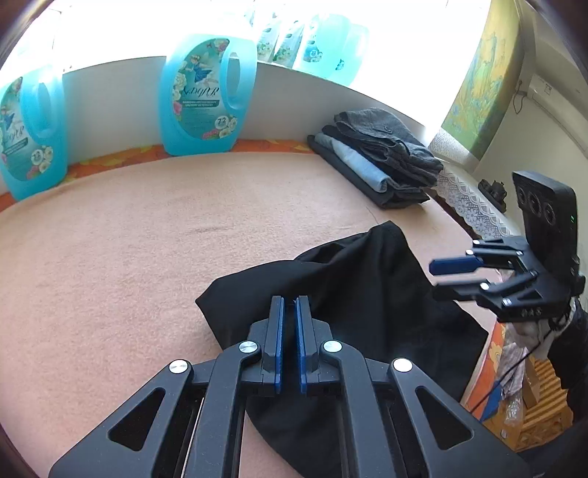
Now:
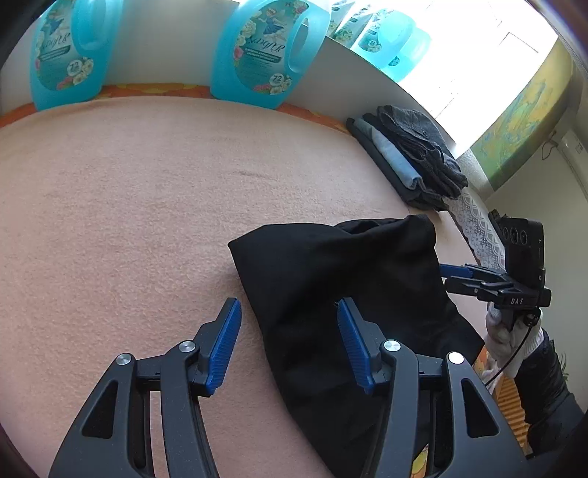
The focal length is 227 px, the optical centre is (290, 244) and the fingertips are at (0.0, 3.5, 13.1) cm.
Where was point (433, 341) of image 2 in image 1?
[427, 347]
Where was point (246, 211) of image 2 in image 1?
[204, 268]
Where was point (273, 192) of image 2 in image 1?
[230, 241]
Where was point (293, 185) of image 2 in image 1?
[250, 228]
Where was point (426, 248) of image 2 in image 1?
[400, 254]
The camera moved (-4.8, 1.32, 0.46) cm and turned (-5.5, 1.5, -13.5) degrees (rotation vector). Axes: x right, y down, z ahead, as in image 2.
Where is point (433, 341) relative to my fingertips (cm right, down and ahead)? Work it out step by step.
Same point in image 1: (427, 347)
Lens distortion: too large to triangulate
Depth ≈ 18.9 cm
Right of the camera ≈ 15.1 cm
Down from the camera ≈ 10.3 cm
Offset = (right, down, depth) − fingertips = (15.1, 10.3, 18.9) − (0.0, 3.5, 13.1) = (15.1, 6.8, 5.8) cm
If I closed now, would that point be between the fingertips? no
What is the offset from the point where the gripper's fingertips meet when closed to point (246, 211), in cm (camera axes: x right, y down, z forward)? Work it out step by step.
Same point in image 1: (204, 268)
Lens distortion: too large to triangulate
Depth ≈ 19.8 cm
Right of the camera = (x − centre x) × depth ÷ focal length = (246 − 290) × 19.8 ÷ 227 = -3.8 cm
Down from the camera = (y − centre y) × depth ÷ focal length = (211 − 244) × 19.8 ÷ 227 = -2.9 cm
Offset = (right, down, depth) − fingertips = (-3.8, -2.9, 19.8) − (0.0, 3.5, 13.1) = (-3.8, -6.4, 6.7) cm
If I closed now, would that point be between the fingertips? no
